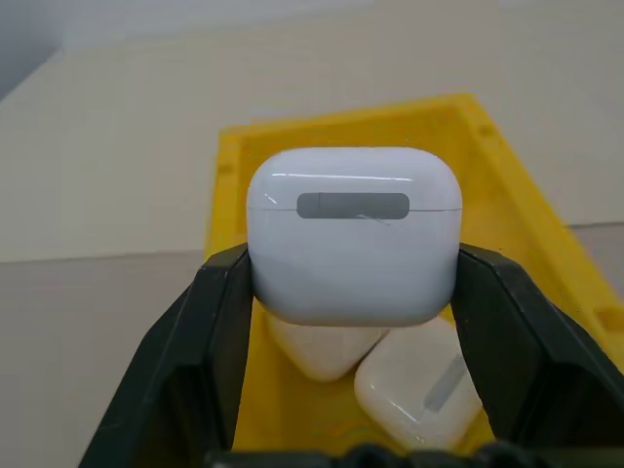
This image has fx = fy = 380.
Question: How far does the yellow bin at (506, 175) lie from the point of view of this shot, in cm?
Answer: 13.5

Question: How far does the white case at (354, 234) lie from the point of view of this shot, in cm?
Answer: 8.5

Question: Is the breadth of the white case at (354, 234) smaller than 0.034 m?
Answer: No.

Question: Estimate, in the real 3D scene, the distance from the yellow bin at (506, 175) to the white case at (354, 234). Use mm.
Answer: 81

